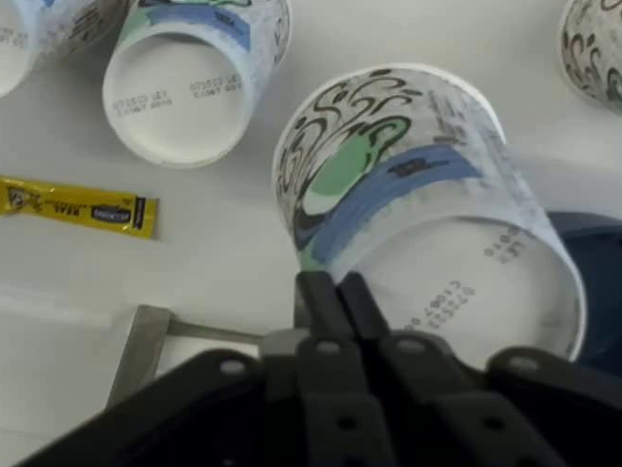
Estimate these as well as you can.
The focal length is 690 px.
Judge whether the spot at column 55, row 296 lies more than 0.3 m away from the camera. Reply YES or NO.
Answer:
YES.
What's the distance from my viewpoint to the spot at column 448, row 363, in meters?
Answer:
0.127 m.
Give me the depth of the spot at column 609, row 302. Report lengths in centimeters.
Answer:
48.1 cm.
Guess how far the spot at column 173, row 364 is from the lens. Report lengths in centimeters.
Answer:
44.8 cm.
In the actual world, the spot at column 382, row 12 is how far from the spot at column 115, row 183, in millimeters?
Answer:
188 mm.
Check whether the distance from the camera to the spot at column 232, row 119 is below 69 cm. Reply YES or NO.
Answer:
YES.
